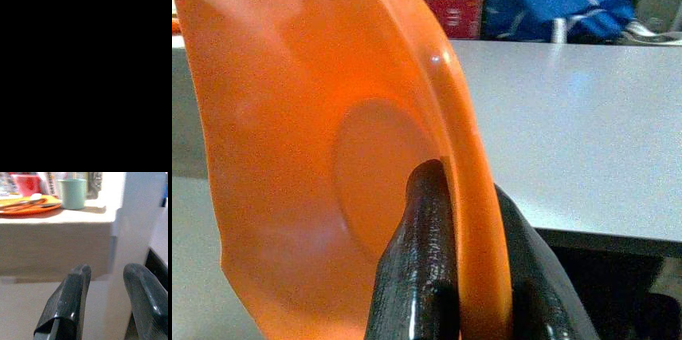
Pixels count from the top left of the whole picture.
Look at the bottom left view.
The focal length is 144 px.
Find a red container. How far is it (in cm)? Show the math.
Pixel: (27, 184)
Endpoints: (15, 185), (40, 184)
Apparent size = √((40 - 15)² + (185 - 184)²) = 25 px
Actual size ≈ 10.2 cm
Distance = focal length × actual size / apparent size = 144 × 10.2 / 25 = 58.8 cm
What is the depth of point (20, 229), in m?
0.330
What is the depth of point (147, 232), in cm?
37.0
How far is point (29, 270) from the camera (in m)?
0.392
